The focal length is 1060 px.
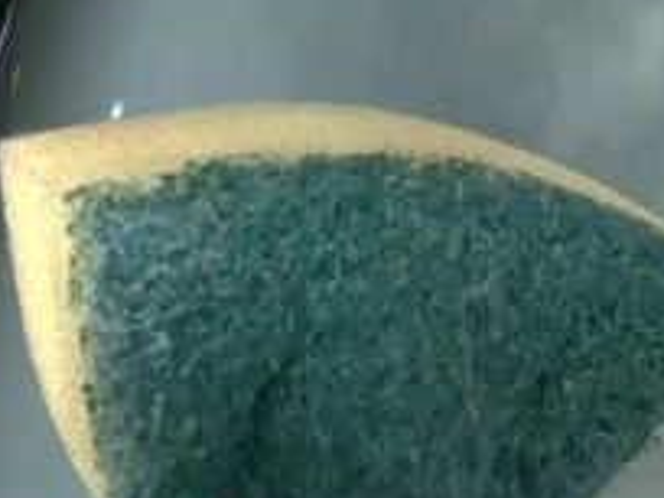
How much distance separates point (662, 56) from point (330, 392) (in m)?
0.122

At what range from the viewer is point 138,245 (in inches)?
3.07

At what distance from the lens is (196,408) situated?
0.262 feet

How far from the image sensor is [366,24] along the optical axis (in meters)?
0.171

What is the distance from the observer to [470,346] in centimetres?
8.2

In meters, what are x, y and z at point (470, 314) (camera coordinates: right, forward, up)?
(0.011, 0.082, -0.005)

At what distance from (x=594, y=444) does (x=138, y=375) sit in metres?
0.038

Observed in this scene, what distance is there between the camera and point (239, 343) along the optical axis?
80 mm

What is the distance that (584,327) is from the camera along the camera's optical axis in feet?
0.282

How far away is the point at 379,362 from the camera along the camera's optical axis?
0.263 feet

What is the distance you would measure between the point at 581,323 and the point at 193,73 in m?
0.097

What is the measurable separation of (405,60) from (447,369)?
0.325 ft

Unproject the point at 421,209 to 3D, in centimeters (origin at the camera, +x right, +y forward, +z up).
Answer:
(0.7, 8.2, 0.3)

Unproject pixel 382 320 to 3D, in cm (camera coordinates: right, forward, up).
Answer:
(0.4, 8.0, -0.5)

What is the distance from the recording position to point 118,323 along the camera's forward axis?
0.259ft

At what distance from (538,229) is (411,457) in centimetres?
2.1

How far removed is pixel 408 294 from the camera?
81 mm
